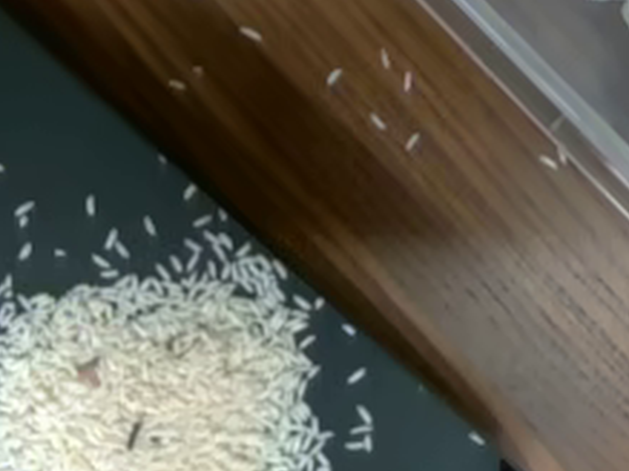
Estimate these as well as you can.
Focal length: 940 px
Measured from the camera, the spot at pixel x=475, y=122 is 29.4 cm away.
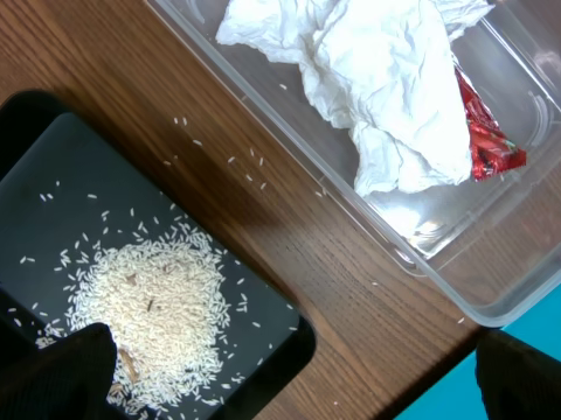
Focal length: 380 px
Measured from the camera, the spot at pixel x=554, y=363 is 7.1 cm away.
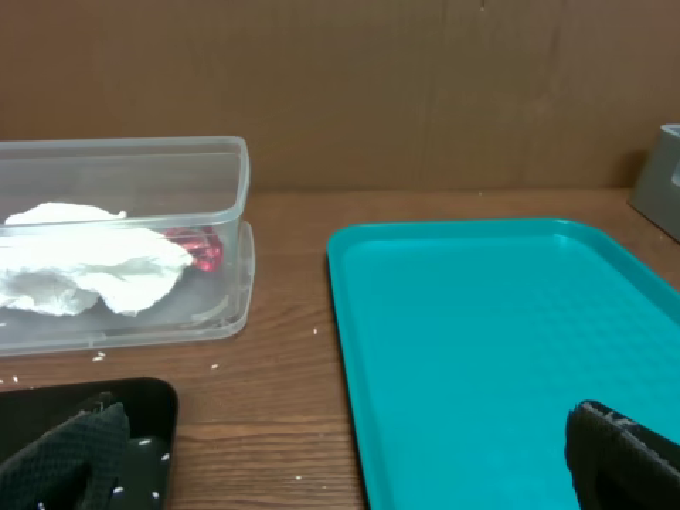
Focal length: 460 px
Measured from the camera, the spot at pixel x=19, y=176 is 44.4 cm away.
